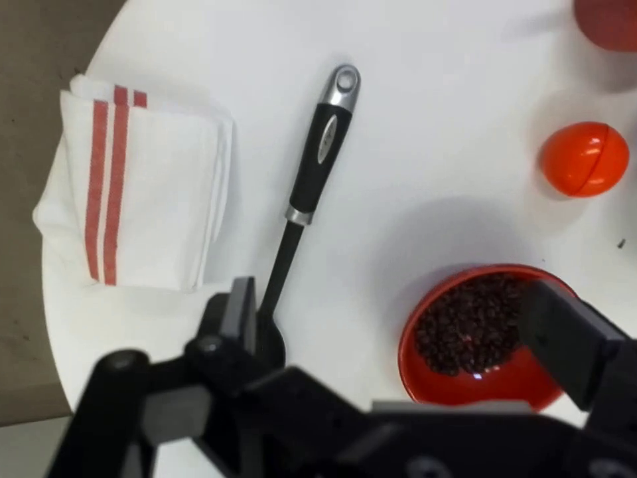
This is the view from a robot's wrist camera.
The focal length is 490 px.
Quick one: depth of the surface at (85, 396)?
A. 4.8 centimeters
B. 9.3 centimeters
B.
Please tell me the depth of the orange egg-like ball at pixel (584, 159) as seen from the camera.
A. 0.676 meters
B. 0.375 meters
B.
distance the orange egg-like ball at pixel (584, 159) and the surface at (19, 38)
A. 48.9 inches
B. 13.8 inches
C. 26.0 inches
A.
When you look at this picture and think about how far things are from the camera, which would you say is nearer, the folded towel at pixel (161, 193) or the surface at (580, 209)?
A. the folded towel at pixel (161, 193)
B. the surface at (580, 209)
A.
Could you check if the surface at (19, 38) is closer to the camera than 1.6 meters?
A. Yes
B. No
A.
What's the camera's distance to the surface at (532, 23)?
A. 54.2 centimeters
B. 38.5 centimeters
B.
